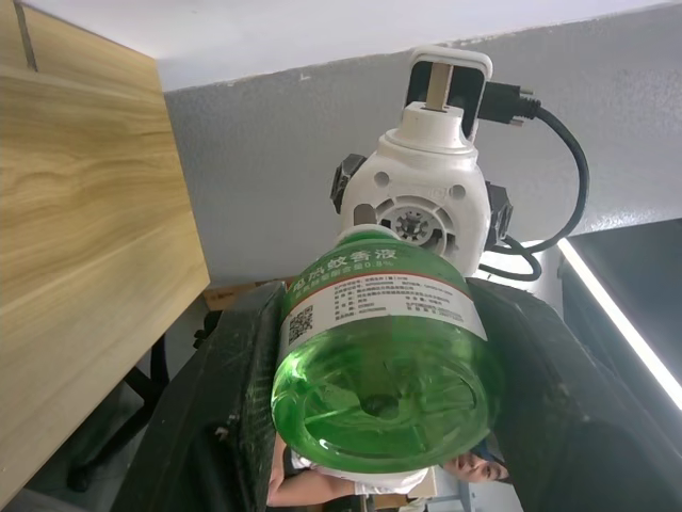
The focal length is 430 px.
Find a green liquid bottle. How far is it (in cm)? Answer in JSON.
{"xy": [387, 386], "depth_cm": 7.2}
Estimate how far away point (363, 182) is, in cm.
15.9
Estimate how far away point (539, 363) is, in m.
0.063
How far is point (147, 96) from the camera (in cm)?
49.7
